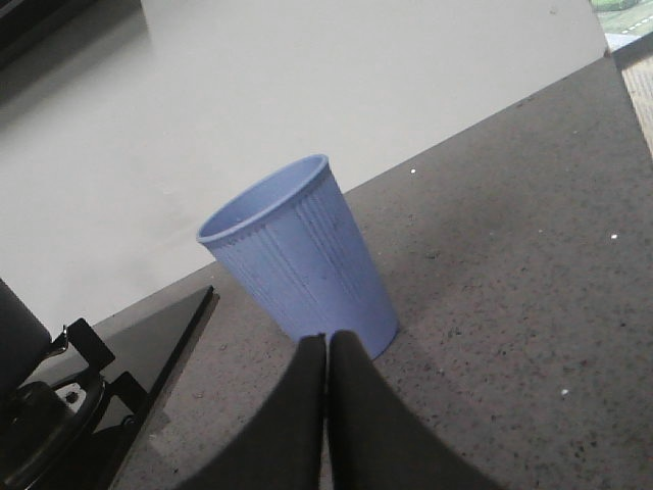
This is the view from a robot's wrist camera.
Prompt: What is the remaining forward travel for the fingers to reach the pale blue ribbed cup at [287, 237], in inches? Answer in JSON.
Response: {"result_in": 4.8}

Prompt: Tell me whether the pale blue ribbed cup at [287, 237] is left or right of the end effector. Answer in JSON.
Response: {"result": "left"}

